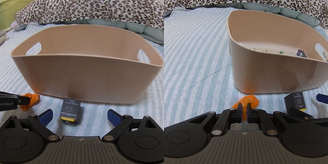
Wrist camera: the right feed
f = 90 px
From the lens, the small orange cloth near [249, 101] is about 15.7 centimetres away.
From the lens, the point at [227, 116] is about 8.4 centimetres away.
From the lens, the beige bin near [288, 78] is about 14.0 centimetres away.
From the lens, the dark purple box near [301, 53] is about 27.7 centimetres away.
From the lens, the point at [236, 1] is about 46.4 centimetres away.
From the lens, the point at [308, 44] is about 27.4 centimetres away.
